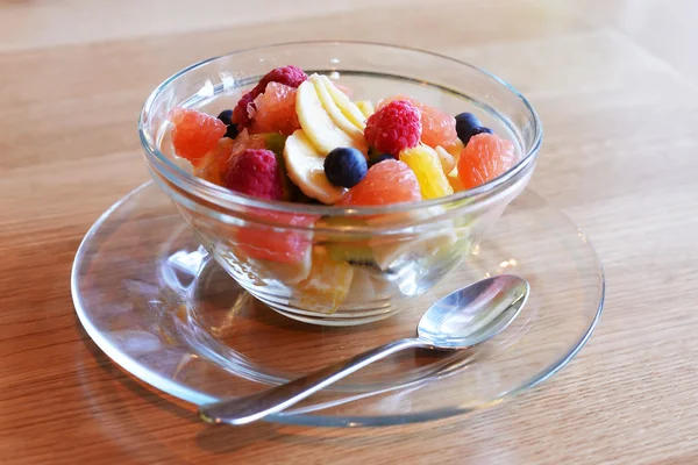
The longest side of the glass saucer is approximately 16.9 cm.
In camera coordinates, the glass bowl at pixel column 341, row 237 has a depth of 32.0 cm.
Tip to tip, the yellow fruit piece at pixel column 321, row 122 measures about 3.0 cm.
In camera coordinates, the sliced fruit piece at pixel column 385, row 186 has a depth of 33.4 cm.
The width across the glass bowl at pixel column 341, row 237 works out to 11.4 cm.
